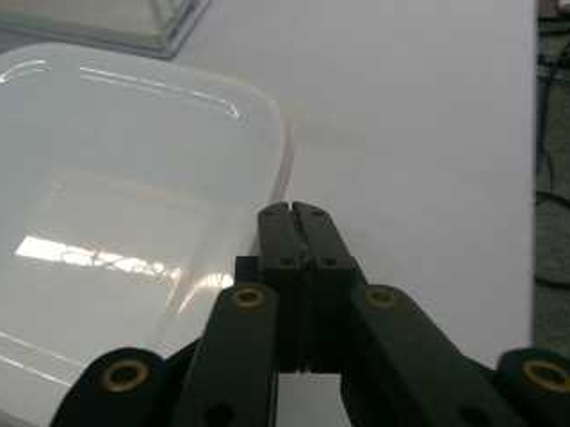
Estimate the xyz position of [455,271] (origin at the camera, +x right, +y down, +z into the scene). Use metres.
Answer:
(0.071, 0.024, 0.168)

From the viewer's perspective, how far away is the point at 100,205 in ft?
0.60

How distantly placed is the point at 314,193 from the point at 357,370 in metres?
0.12

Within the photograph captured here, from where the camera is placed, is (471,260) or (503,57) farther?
(503,57)

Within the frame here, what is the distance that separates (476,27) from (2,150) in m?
0.28

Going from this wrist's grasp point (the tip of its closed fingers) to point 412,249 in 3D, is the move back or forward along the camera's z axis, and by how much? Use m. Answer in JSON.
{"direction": "forward", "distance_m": 0.060}

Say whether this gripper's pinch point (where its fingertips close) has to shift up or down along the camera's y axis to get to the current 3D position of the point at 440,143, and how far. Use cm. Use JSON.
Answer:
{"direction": "up", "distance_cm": 4.2}

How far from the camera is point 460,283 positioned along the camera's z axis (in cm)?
16.6

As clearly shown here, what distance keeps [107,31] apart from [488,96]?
220mm

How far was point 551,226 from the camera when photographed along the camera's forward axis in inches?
39.00

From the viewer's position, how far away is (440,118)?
208mm

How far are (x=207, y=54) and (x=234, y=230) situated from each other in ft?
0.39

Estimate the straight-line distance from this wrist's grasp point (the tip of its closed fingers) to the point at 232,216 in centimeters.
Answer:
7.5

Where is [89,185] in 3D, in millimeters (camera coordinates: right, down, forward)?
(-99, -14, 190)

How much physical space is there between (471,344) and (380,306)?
0.10 metres

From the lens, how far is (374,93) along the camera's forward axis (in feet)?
0.71

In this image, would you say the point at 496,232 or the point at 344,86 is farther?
the point at 344,86

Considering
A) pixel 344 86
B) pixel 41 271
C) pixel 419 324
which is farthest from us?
pixel 344 86

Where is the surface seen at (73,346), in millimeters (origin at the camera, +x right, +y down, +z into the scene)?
(-88, 55, 155)

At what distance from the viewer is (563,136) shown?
111.8 cm

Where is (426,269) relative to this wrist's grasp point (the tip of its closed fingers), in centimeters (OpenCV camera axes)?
(5.9, 1.7, 5.6)

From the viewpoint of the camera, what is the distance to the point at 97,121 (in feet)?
0.69

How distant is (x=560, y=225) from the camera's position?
99.3cm

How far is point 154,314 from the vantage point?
162 mm

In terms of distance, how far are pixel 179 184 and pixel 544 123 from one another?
125.5cm

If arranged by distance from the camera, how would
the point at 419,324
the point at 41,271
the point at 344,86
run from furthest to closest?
1. the point at 344,86
2. the point at 41,271
3. the point at 419,324

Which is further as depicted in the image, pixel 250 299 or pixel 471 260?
pixel 471 260
